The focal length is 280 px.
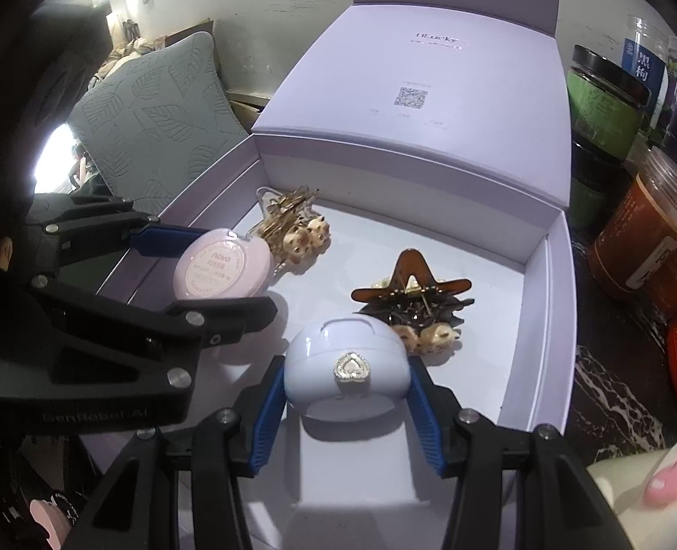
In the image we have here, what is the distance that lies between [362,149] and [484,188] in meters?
0.077

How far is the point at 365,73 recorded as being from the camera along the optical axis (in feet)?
0.551

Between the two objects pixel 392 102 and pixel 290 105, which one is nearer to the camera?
pixel 392 102

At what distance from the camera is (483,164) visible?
0.134 m

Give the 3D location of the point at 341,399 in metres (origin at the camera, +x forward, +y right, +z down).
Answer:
(0.087, 0.001, 0.042)

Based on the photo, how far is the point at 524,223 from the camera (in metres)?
0.140

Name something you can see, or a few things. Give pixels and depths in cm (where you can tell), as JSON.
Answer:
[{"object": "pink heart", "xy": [666, 483]}, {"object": "open lilac box", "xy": [547, 284], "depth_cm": 11.8}, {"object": "round pink compact", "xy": [223, 267], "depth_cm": 12.8}, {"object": "heart stud", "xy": [348, 370], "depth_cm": 8.3}, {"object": "leaf-patterned cushion", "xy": [153, 120], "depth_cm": 50.7}]

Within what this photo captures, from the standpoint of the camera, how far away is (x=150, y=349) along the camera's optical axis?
72 millimetres

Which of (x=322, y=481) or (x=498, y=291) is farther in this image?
(x=498, y=291)

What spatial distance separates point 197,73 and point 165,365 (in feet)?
2.670

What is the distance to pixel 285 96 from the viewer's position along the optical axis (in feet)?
0.610

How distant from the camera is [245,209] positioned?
8.39 inches

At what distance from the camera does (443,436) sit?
2.56 inches

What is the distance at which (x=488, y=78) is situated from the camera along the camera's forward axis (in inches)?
5.50

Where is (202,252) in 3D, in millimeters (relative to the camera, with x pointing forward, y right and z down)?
(133, -71, -12)

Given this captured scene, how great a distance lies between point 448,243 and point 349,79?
0.463ft

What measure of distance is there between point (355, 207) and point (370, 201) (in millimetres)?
16

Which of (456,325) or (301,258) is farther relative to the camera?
(301,258)
